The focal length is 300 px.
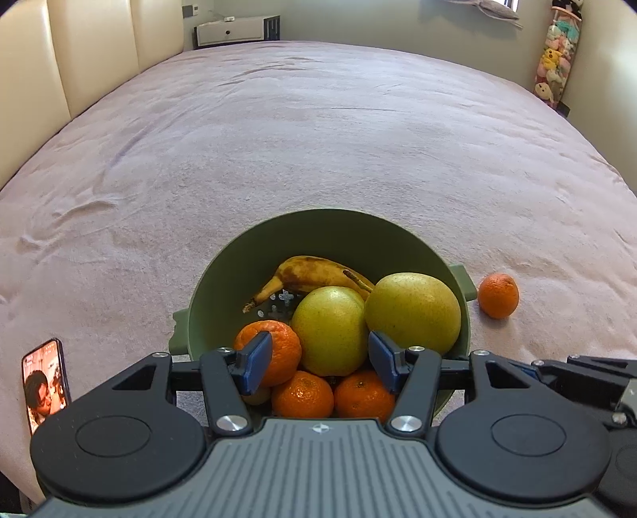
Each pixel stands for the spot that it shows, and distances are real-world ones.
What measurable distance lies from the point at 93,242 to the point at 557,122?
1472 mm

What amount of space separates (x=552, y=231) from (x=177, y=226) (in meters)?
0.548

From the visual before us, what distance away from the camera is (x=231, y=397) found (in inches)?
2.87

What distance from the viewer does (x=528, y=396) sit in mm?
60

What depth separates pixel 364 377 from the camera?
209 mm

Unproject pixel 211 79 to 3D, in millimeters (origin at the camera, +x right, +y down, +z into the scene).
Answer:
(-345, -591, 766)

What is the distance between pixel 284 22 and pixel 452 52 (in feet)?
4.132

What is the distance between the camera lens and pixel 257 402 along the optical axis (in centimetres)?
19.7

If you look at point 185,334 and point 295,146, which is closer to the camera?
point 185,334

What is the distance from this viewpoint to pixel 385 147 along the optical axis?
0.483 metres

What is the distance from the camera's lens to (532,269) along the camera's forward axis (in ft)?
1.044

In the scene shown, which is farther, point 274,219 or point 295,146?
point 295,146

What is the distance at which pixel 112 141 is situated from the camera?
51.4 cm

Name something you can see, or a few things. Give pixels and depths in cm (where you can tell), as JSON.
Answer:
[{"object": "lit smartphone", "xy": [45, 385]}, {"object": "spotted yellow banana", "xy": [310, 273], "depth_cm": 25.6}, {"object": "pink bedspread", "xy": [278, 140], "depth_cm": 48.3}]

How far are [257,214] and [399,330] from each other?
238mm

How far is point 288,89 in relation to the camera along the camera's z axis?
674 millimetres

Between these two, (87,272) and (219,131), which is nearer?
(87,272)

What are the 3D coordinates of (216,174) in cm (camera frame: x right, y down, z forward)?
(-15.5, -13.8, 41.3)
